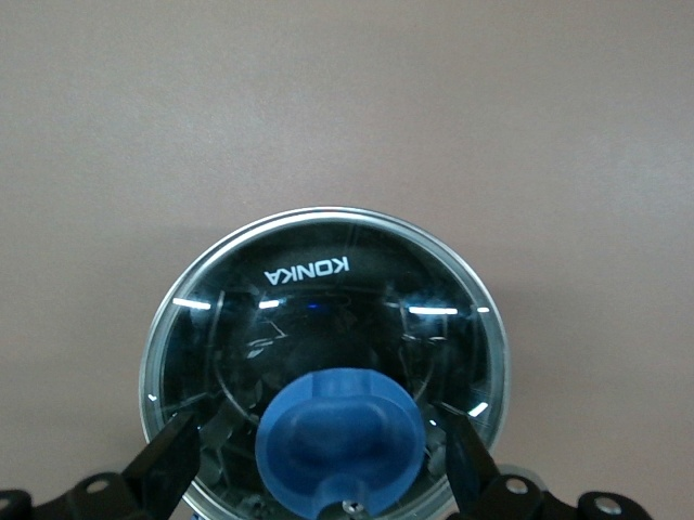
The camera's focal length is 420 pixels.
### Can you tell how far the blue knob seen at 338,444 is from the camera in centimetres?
roughly 16 centimeters

